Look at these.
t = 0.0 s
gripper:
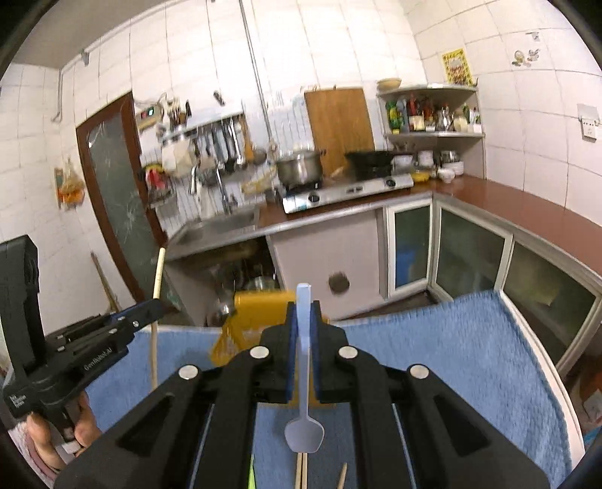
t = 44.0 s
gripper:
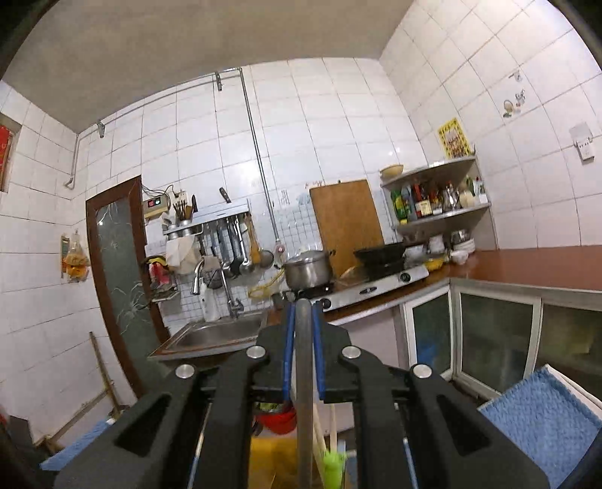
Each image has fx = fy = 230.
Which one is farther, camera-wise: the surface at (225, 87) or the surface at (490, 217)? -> surface at (225, 87)
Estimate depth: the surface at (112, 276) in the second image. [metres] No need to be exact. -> 1.3
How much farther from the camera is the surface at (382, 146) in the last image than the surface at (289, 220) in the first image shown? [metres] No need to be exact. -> 0.6
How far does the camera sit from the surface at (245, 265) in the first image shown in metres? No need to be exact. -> 1.5
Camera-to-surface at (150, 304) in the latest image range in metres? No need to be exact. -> 1.4
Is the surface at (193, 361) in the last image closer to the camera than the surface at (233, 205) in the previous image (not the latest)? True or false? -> True
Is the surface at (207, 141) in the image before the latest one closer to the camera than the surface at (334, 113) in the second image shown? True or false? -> True
